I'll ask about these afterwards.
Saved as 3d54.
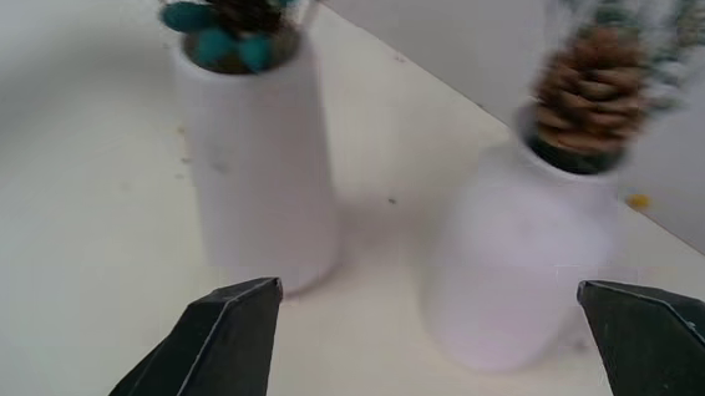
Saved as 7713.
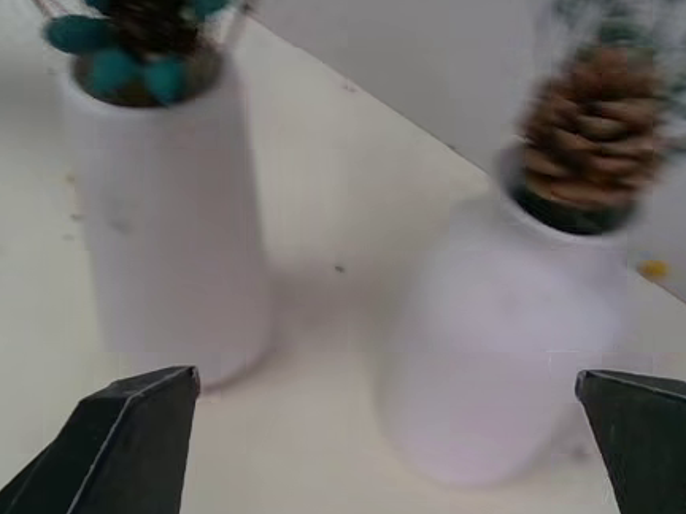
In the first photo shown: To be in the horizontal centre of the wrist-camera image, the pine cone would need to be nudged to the left.
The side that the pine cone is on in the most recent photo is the right.
